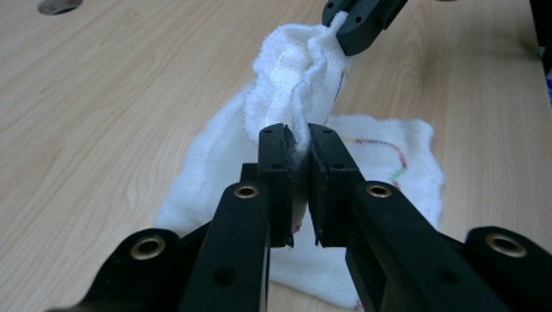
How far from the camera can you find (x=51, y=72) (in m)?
0.263

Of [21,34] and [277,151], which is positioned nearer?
[277,151]

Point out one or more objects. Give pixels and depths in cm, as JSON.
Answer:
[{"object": "cloth", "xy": [293, 83], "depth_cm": 11.6}]

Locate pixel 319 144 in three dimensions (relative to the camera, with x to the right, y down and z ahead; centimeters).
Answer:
(1.4, -0.4, 9.0)

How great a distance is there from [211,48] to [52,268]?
0.221 m

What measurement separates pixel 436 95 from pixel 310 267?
0.616ft

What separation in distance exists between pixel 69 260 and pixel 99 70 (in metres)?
0.178

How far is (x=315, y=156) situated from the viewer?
3.56 inches

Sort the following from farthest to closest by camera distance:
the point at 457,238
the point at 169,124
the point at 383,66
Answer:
the point at 383,66
the point at 169,124
the point at 457,238

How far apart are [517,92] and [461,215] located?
0.147m

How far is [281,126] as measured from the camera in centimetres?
10.1

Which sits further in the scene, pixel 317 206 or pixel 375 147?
pixel 375 147

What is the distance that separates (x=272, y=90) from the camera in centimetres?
11.2

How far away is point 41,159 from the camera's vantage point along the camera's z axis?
209mm

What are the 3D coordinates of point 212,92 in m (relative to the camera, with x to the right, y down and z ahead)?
(-0.056, -0.056, 0.248)

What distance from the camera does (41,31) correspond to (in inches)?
11.78

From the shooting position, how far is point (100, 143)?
0.711 ft

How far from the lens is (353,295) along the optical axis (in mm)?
157
